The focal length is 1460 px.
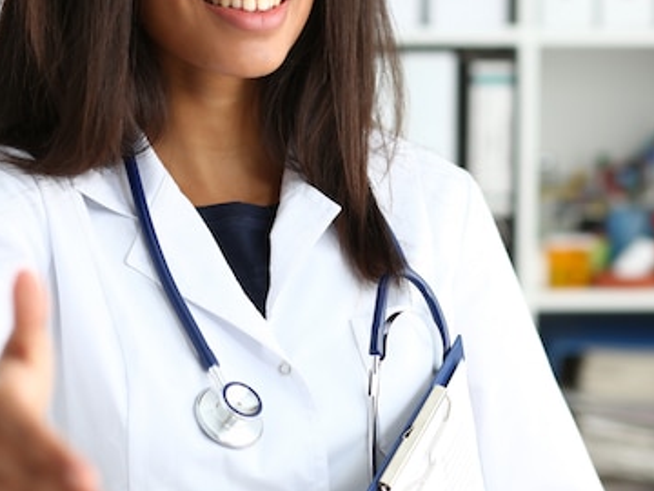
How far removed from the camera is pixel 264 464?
1151 millimetres

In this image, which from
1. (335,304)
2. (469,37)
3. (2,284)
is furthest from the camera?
(469,37)

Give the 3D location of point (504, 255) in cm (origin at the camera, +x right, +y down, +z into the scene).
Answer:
(16, 1, 133)

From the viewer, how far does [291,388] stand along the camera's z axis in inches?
46.2

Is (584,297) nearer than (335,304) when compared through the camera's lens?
No

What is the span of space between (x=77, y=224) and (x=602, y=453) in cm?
151

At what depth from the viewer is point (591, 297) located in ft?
7.93

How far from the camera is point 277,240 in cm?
123

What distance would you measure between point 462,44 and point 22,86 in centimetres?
127

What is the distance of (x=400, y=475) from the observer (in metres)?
1.10

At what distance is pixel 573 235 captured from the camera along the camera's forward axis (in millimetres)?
2513

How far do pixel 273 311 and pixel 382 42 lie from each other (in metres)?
0.30

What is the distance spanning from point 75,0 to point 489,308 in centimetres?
44

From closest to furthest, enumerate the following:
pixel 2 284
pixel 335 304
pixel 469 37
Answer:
1. pixel 2 284
2. pixel 335 304
3. pixel 469 37

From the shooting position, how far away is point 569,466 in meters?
1.30

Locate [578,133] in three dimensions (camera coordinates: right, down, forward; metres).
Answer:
(0.47, -0.21, 2.70)

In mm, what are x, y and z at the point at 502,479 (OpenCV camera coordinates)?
(154, 205, 1288)

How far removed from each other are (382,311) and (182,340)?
0.17m

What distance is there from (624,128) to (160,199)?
165cm

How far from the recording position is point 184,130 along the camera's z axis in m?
1.28

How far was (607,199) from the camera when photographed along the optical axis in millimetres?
2580

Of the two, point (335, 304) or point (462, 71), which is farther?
point (462, 71)

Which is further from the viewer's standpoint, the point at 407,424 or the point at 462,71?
the point at 462,71
